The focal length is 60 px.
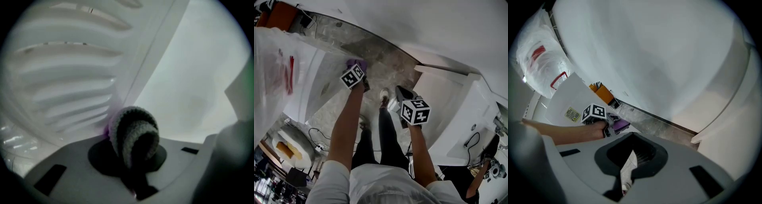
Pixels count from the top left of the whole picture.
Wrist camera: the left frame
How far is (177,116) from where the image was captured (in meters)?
0.25

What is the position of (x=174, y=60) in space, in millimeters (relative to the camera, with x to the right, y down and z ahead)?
(215, -185, 192)

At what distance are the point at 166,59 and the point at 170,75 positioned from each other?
8.0 centimetres

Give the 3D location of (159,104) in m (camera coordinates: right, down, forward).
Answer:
(0.182, 0.013, 0.305)

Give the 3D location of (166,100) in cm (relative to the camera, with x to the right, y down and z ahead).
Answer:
(20.4, -0.4, 27.4)

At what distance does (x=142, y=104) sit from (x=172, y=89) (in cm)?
20.4

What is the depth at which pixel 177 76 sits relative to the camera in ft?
0.68

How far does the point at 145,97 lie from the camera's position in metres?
0.36

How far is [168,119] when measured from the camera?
0.28 metres

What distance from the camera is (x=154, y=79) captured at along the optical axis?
290mm

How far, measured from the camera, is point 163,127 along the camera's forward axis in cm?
31.3

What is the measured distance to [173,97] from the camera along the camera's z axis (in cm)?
24.5

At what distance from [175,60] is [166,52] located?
59mm

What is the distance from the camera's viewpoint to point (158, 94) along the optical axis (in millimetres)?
296

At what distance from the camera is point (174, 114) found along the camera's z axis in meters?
0.26
